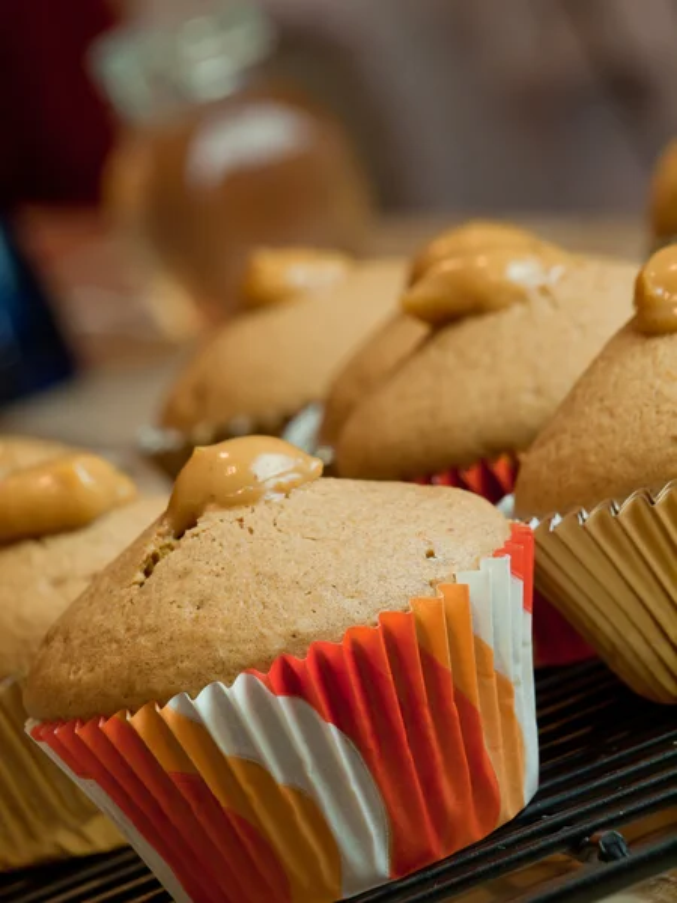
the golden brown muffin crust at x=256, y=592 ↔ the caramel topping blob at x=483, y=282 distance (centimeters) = 8.3
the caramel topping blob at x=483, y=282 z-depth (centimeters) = 34.3
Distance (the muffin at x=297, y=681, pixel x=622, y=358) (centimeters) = 6.9
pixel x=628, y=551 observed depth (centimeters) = 30.4
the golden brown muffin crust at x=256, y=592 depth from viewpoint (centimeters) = 28.2
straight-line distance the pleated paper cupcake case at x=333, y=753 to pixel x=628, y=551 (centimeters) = 5.3
